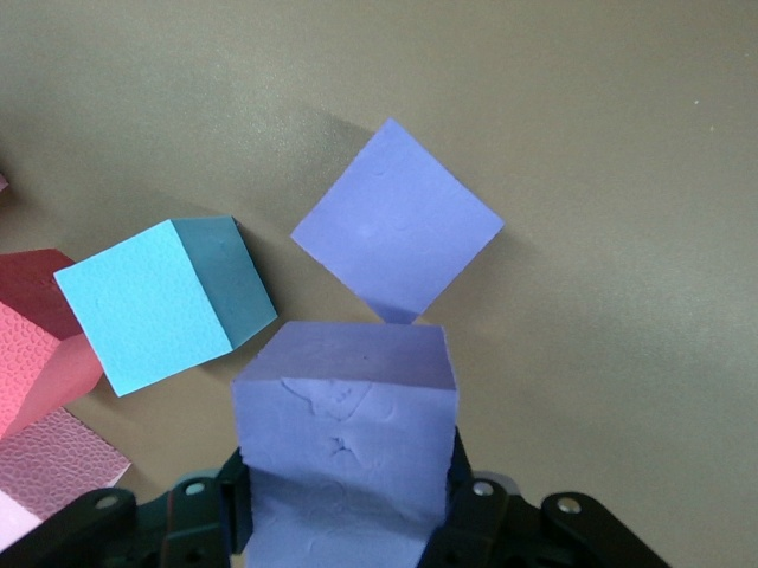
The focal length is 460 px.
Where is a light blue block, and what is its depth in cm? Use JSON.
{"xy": [172, 298], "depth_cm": 19.0}
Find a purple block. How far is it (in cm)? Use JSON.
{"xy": [396, 230], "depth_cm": 17.8}
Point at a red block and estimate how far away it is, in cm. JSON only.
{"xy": [51, 366], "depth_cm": 20.4}
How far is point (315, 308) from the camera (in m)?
0.25
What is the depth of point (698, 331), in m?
0.24
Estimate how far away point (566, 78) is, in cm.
22.0
